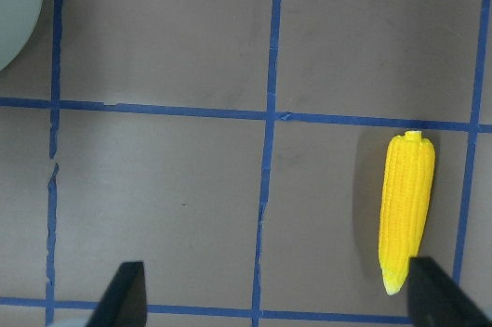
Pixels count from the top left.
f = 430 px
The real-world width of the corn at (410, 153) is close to 0.047 meters.
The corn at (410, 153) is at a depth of 0.457 meters.
